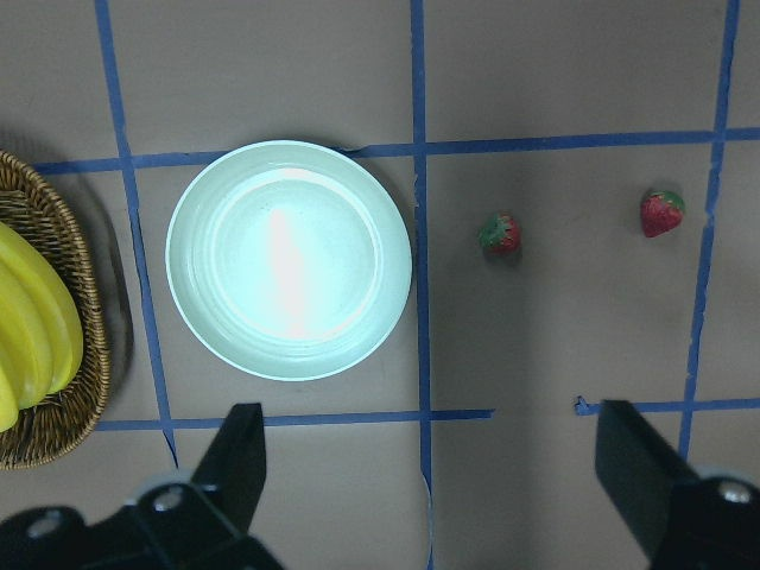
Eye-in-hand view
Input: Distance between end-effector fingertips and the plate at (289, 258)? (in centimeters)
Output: I'd put it at 32.3 cm.
